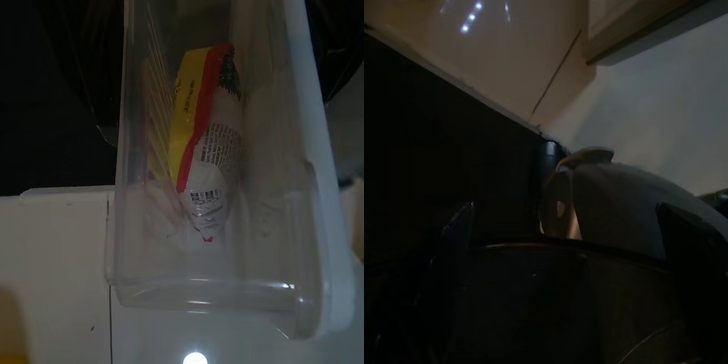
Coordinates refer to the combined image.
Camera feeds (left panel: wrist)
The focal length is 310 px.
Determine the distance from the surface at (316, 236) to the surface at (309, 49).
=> 42mm
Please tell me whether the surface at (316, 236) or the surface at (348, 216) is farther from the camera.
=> the surface at (348, 216)
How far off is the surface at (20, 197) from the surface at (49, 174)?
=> 50mm
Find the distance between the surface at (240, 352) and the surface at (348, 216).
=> 223mm
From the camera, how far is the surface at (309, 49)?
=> 70mm
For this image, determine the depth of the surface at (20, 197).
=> 421mm
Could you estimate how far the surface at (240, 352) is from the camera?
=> 385mm
